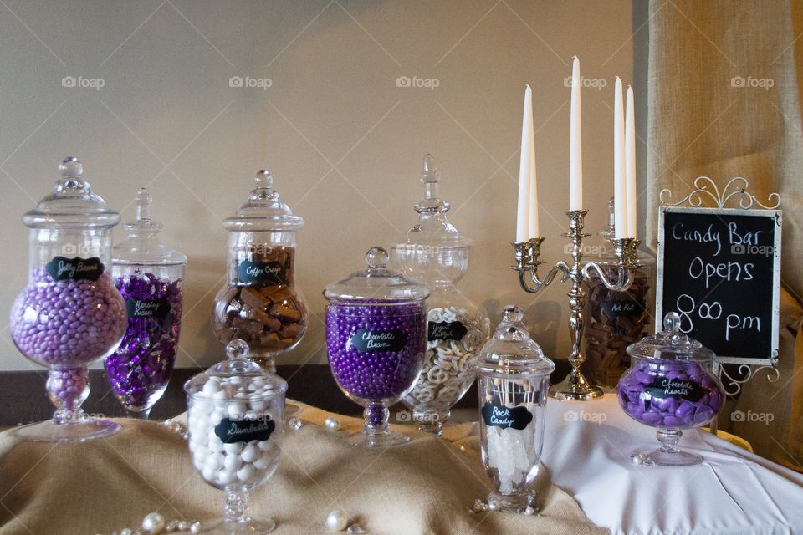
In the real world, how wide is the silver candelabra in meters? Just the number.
0.17

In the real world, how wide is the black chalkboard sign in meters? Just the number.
0.22

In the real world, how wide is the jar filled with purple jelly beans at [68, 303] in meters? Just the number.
0.15

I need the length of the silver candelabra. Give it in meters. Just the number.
0.30

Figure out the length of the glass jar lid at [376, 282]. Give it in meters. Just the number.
0.15

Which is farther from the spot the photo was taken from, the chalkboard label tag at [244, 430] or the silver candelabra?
silver candelabra

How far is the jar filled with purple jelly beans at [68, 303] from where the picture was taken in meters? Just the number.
1.68

